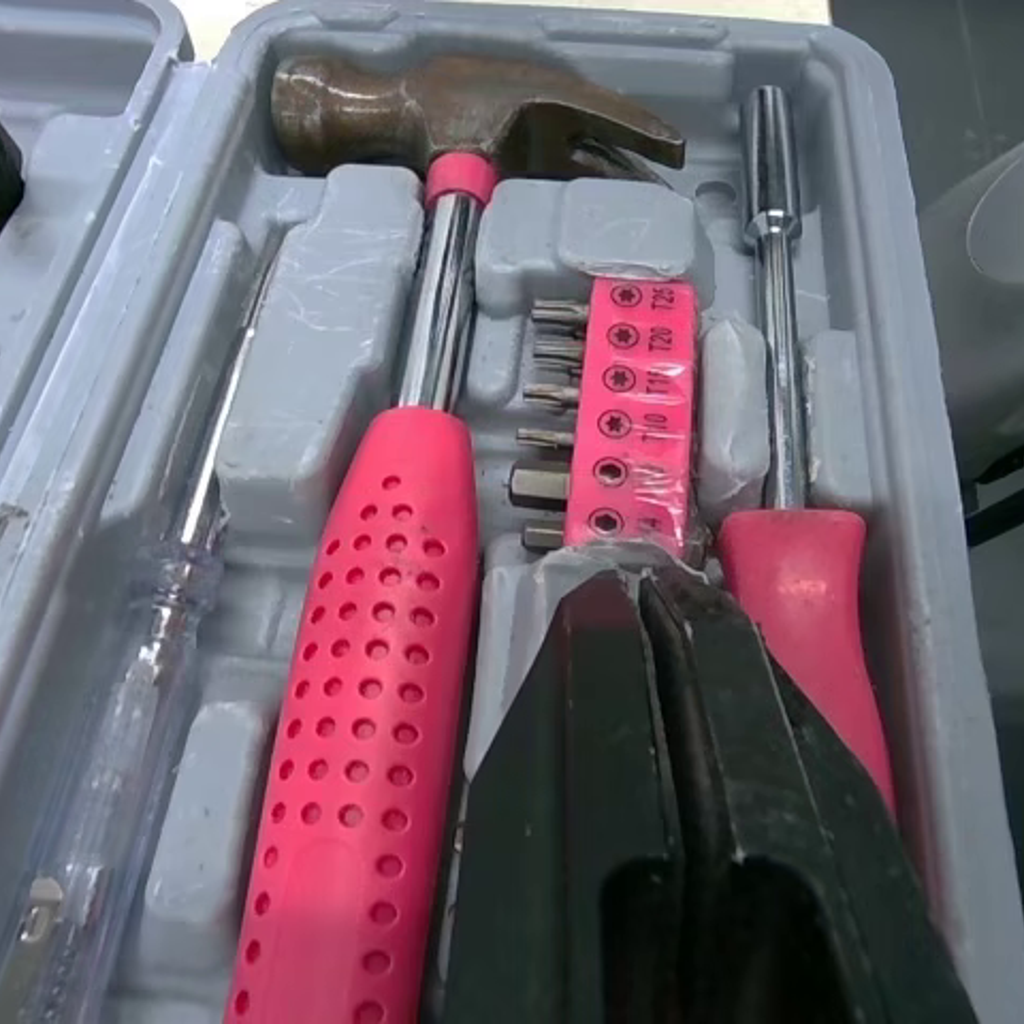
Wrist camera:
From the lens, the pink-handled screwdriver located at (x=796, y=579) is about 10.1 centimeters away.
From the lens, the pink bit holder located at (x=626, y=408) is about 11.6 centimeters away.
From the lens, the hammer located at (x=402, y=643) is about 9.8 centimeters away.
